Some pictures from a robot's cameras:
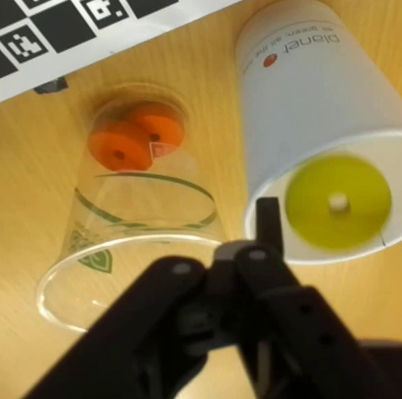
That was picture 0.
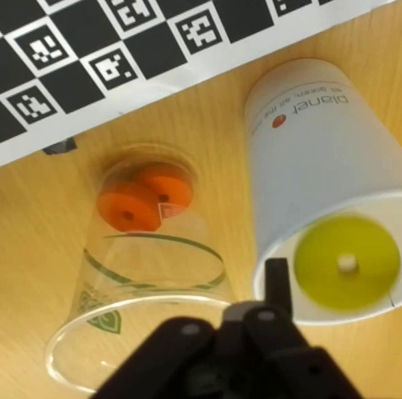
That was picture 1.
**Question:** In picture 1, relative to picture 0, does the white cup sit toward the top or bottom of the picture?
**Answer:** bottom

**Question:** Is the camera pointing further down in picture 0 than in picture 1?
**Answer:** yes

